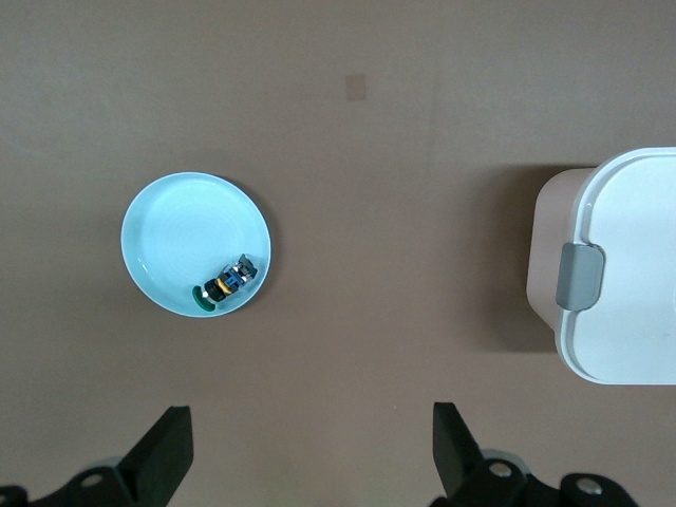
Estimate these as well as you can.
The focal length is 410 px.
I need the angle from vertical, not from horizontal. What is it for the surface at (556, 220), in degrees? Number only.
12
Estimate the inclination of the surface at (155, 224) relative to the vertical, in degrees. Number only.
86
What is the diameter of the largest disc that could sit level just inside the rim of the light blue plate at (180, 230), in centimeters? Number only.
18
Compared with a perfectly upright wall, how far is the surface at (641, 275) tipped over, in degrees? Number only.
89
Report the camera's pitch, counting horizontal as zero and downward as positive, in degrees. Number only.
76
